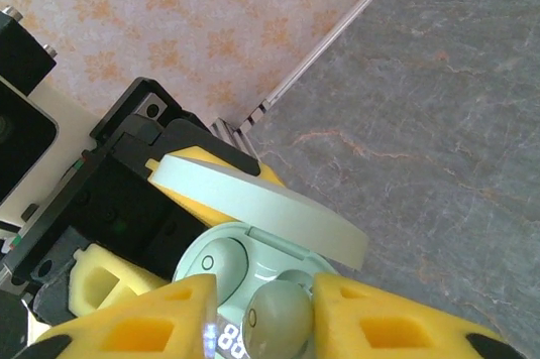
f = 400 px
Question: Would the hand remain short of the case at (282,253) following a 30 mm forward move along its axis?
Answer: nope

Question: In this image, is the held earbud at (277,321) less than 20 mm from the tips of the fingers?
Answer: yep

